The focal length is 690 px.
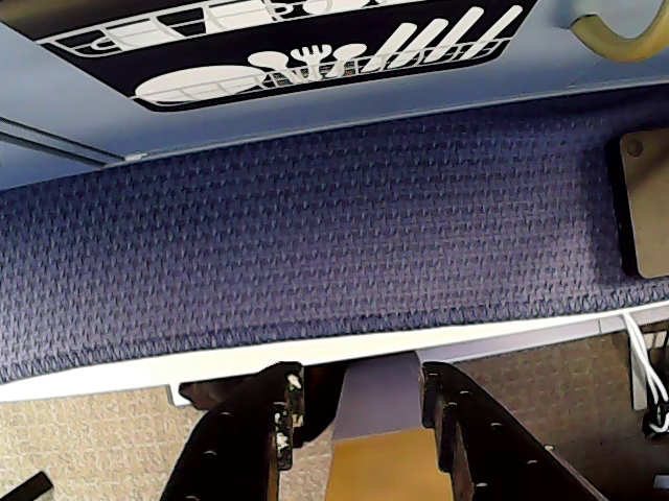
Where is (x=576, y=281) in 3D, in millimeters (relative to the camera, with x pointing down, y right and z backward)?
(15, 98, -304)

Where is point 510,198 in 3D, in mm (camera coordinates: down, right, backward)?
(-21, 66, -298)

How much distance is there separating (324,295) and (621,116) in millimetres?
152

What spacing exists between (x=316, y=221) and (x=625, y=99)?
146 mm

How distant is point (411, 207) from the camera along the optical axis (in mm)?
298

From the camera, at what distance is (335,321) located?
30.4cm

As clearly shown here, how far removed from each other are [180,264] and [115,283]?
3.1cm

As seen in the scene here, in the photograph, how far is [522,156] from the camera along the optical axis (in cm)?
29.6

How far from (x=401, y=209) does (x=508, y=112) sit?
0.063 meters

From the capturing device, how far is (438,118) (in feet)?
0.971

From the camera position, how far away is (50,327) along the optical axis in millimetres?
304

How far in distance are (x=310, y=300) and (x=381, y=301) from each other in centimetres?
3.1

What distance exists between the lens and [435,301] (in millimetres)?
303

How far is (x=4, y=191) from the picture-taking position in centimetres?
29.8

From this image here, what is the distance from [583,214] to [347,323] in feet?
0.378

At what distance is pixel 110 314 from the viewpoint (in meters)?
0.303

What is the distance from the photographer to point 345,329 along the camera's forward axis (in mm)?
304

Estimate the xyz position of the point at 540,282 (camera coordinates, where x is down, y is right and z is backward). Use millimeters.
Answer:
(16, 81, -303)
